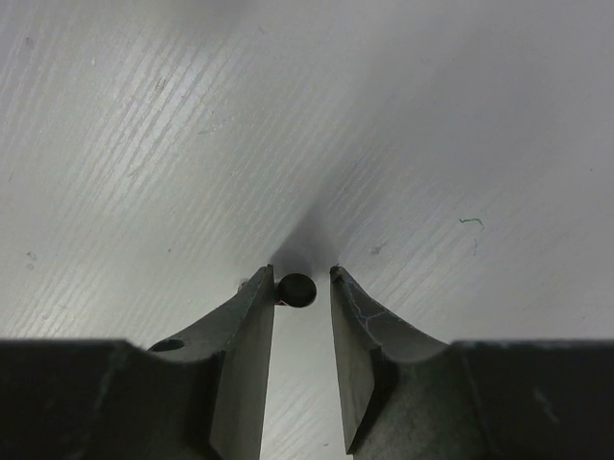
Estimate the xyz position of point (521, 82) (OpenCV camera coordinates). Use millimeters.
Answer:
(73, -50, 125)

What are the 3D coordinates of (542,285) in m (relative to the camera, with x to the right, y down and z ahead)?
(0.099, 0.023, 0.157)

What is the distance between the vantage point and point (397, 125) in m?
0.131

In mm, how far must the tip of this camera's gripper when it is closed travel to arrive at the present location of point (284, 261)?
9

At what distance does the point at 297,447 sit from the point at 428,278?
0.116 m

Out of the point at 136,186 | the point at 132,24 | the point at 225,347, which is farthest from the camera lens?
the point at 136,186

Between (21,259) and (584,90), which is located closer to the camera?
(584,90)

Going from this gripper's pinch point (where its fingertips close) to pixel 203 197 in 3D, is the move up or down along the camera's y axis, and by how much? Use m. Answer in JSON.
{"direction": "up", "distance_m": 0.029}

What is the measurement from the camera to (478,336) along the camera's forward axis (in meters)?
0.167

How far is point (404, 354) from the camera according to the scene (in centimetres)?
6.7

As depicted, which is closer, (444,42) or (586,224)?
(444,42)

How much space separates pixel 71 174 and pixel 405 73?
12.5 cm

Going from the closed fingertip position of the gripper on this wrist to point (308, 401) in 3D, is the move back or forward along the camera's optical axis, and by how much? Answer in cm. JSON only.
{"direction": "forward", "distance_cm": 3.2}

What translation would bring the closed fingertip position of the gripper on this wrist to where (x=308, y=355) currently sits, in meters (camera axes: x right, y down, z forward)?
(0.002, 0.040, 0.021)

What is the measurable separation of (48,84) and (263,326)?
110 mm

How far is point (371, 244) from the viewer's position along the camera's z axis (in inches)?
5.87

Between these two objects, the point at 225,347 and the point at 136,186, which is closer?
the point at 225,347

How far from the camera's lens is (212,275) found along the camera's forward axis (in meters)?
0.154

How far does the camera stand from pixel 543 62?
0.123 m

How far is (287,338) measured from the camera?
0.167 meters

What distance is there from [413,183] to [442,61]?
0.042 m

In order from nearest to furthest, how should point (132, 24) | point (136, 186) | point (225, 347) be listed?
point (225, 347) < point (132, 24) < point (136, 186)

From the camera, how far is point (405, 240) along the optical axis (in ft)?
0.486

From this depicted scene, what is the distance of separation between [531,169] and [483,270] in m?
0.044

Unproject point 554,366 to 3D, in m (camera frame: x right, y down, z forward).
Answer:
(0.022, 0.012, 0.033)

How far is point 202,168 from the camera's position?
137mm

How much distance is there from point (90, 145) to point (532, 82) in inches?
6.13
